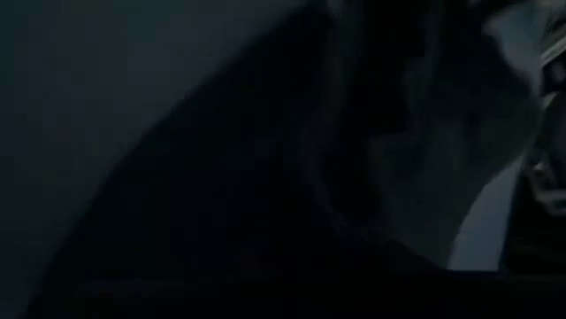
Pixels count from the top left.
Which object lies further away from the lens, pixel (22, 56) or pixel (463, 175)?
Answer: pixel (463, 175)
Which object lies further away from the lens, pixel (109, 175) or pixel (432, 143)?
Answer: pixel (432, 143)
Which object lies further away from the lens, pixel (317, 71) or pixel (241, 88)?
Answer: pixel (317, 71)
Find the distance between pixel (125, 111) and the camera.
Answer: about 4.2 inches
